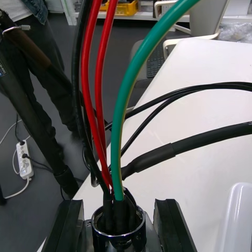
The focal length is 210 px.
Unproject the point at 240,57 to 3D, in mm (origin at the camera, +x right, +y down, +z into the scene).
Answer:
(358, -215, 632)

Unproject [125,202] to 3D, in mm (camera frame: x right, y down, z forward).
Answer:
(0, 33, 90)

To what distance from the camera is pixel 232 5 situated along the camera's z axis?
189.8 centimetres

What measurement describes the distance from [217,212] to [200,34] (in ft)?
3.04

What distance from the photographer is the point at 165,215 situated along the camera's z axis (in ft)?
0.30

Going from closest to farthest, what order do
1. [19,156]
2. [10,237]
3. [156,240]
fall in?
[156,240], [10,237], [19,156]

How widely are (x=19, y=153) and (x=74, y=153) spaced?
31.8 centimetres

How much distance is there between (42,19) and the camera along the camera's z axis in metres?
0.71

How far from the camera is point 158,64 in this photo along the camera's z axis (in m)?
1.14

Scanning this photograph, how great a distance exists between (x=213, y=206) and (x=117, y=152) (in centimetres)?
33.5

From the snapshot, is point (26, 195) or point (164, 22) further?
point (26, 195)

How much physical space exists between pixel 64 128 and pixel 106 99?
40.9 centimetres

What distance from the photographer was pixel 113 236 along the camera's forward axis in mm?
87

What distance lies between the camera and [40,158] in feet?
3.96

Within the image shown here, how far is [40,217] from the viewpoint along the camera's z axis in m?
0.93

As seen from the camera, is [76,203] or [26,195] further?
[26,195]

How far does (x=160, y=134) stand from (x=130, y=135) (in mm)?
69

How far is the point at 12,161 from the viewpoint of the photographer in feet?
3.92

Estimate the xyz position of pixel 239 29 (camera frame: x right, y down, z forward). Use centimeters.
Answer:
(107.4, -92.0, 189.2)

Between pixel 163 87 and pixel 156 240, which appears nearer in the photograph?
pixel 156 240

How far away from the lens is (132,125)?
50.8 cm

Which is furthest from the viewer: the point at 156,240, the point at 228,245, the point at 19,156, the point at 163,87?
the point at 19,156

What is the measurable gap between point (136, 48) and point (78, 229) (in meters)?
1.33
